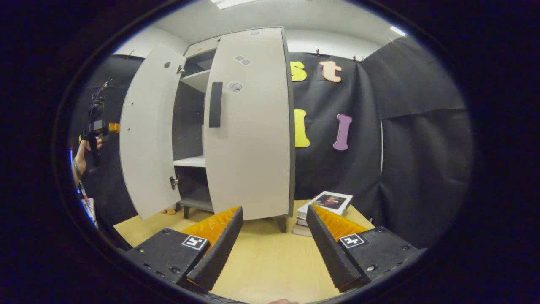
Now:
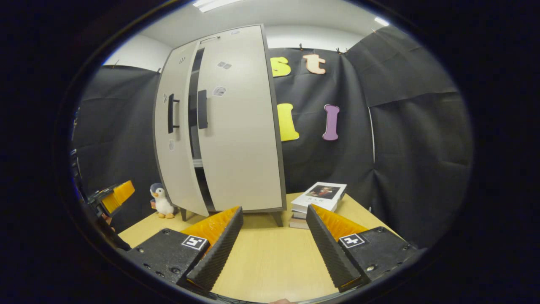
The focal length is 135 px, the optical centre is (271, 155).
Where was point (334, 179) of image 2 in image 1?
[341, 189]
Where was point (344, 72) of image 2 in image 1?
[360, 81]
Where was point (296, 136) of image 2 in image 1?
[307, 143]
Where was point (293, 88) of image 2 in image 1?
[308, 95]
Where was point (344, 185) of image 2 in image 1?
[350, 197]
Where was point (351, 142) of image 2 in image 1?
[360, 153]
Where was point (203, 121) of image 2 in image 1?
[215, 120]
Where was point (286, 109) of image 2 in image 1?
[299, 114]
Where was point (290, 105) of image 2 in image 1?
[303, 112]
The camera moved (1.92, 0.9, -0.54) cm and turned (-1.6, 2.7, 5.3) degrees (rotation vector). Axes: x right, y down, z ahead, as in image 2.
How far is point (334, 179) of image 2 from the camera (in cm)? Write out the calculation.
Same point in image 1: (341, 189)
Lens distortion: too large to triangulate
Depth ≈ 94.2 cm
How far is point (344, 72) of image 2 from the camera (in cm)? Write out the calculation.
Same point in image 1: (360, 81)
Lens distortion: too large to triangulate
Depth ≈ 82.2 cm
